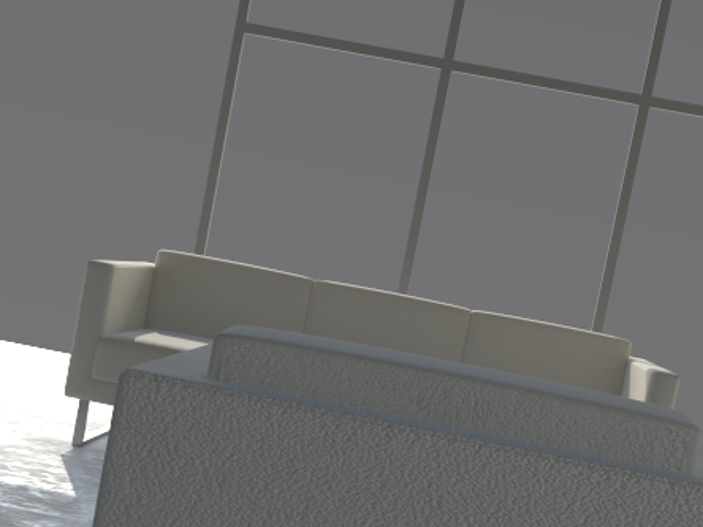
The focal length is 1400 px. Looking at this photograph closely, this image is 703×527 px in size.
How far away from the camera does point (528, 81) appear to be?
6.85m

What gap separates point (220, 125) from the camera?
6962mm

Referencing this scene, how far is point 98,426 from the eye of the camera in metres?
4.92

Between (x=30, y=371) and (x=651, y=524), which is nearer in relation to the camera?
(x=651, y=524)

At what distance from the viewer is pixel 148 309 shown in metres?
5.02

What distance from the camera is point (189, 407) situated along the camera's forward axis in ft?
5.12

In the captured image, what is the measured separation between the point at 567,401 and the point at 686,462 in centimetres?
15

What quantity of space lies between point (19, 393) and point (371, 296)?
146cm

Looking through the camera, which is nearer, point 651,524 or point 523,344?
point 651,524

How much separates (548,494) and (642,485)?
102mm

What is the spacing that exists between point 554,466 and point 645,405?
0.18 m

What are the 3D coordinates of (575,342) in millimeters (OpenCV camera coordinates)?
(780, 278, 4891)

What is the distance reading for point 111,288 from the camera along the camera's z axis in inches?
175

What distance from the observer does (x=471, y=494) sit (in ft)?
5.04

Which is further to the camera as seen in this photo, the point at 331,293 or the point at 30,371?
the point at 30,371

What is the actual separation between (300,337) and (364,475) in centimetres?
21

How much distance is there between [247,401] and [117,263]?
122 inches

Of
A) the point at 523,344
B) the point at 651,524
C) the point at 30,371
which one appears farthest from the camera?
the point at 30,371

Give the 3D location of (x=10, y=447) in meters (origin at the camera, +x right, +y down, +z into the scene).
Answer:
(-1.03, 0.55, 4.20)

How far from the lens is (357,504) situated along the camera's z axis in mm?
1544

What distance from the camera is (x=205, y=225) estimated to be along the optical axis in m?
6.96

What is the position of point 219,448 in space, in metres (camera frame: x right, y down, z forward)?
(-0.15, 0.21, 1.56)

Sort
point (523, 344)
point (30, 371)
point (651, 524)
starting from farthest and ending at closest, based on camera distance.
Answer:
1. point (30, 371)
2. point (523, 344)
3. point (651, 524)
